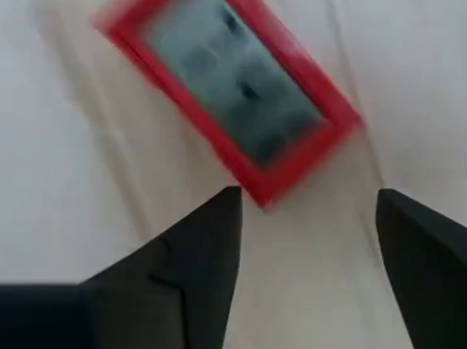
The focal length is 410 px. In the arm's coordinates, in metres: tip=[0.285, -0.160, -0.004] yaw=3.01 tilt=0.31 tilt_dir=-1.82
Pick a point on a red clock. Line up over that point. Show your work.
Red clock: at (290, 107)
Where the gripper would land: (309, 201)
Error right in the image: about -0.007 m
Error up in the image: about 0.026 m
Image right, in the arm's axes = (cos(yaw), sin(yaw)) = (cos(3.01), sin(3.01)) = (-0.991, 0.131)
Image up, in the arm's axes = (-sin(yaw), cos(yaw)) = (-0.131, -0.991)
Move = error right * image right + error up * image up = -0.007 * (-0.991, 0.131) + 0.026 * (-0.131, -0.991) = (0.004, -0.027) m
New position = tip + move = (0.285, -0.160) + (0.004, -0.027) = (0.289, -0.187) m
Distance to move = sqrt(0.004^2 + (-0.027)^2) = 0.027 m
Lined up before the move (within 0.02 m)? 0.027 >= 0.02, so no
